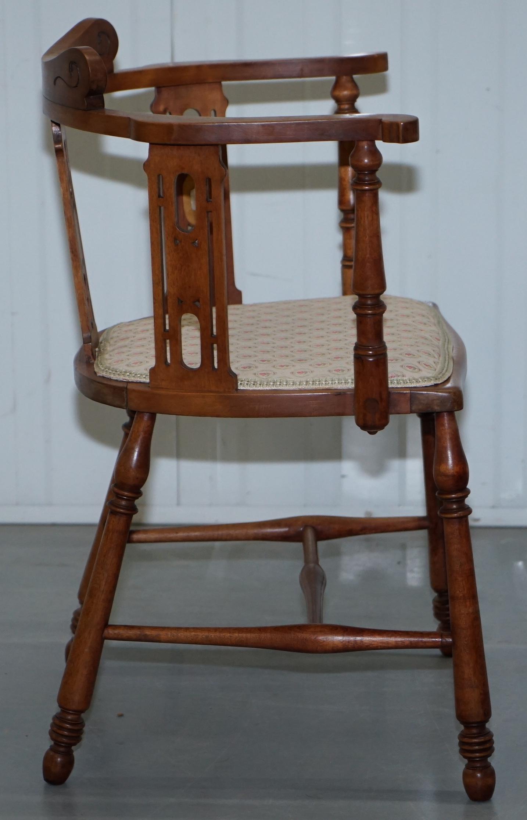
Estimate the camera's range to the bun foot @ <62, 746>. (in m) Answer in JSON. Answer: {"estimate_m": 1.64}
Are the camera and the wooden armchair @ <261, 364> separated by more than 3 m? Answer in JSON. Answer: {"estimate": false}
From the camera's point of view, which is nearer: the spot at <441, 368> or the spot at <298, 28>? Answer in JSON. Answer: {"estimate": "spot at <441, 368>"}
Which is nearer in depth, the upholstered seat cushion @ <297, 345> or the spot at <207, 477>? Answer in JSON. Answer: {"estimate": "upholstered seat cushion @ <297, 345>"}
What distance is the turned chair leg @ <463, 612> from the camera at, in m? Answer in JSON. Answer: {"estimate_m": 1.57}
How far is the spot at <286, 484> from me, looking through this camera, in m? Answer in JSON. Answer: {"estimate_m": 2.46}
